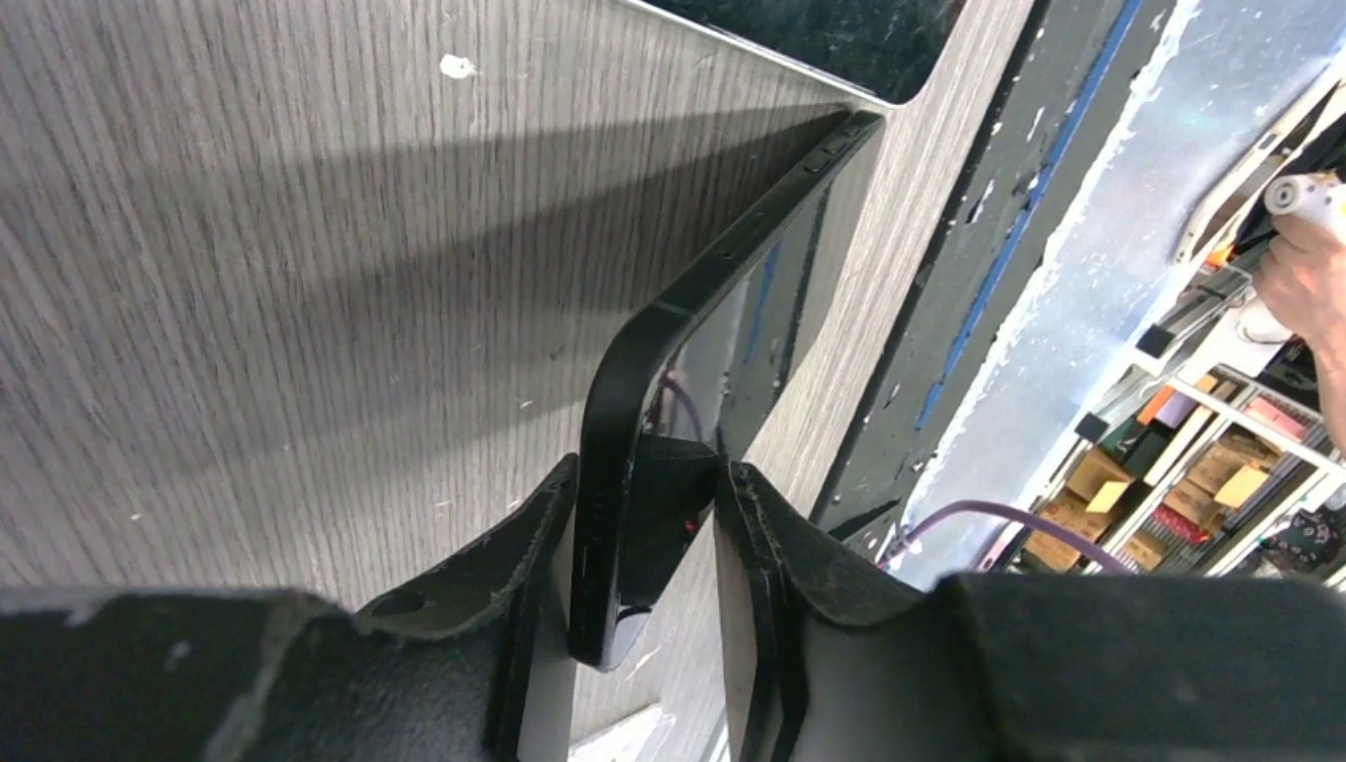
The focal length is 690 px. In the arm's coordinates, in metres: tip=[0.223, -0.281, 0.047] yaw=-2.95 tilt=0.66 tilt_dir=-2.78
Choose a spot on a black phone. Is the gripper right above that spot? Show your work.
Black phone: at (708, 350)
Where the gripper would land: (566, 372)
Error right in the image ~ 0.007 m
Error up in the image ~ 0.035 m
Image right, in the arm's axes = (cos(yaw), sin(yaw)) = (cos(-2.95), sin(-2.95)) = (-0.982, -0.190)
Image up, in the arm's axes = (-sin(yaw), cos(yaw)) = (0.190, -0.982)
Move = error right * image right + error up * image up = 0.007 * (-0.982, -0.190) + 0.035 * (0.190, -0.982) = (0.000, -0.036) m
New position = tip + move = (0.223, -0.281) + (0.000, -0.036) = (0.223, -0.317) m
Length of the move = sqrt(0.000**2 + (-0.036)**2) = 0.036 m
Lined up (within 0.02 m)? 0.036 >= 0.02, so no
